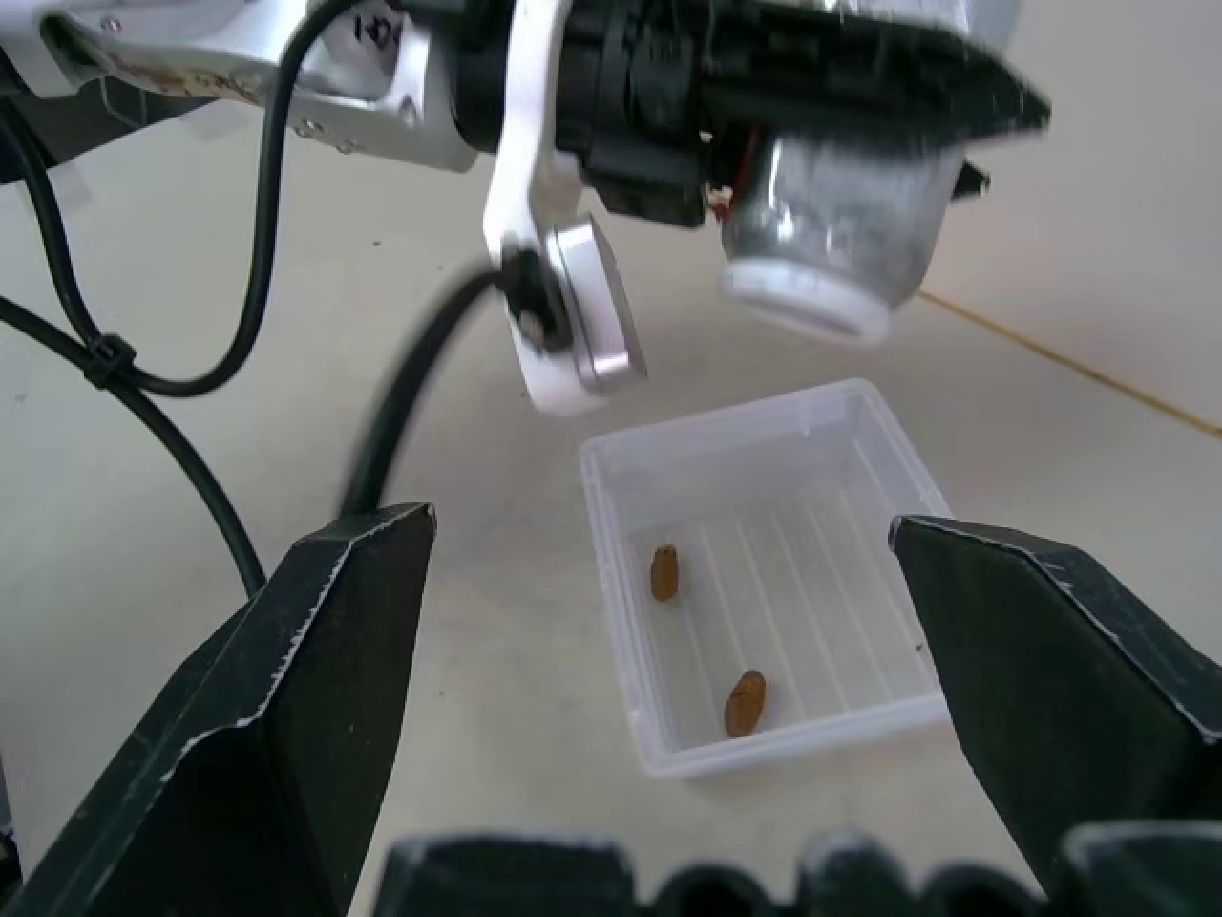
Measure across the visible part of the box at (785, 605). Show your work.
Physical size: about 11.3 cm
Edge pixels: (743, 405), (816, 747)
Apparent size = sqrt((816 - 743)^2 + (747 - 405)^2) = 350 px
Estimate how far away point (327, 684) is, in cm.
6.7
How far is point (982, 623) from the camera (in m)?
0.083
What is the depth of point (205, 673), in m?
0.062
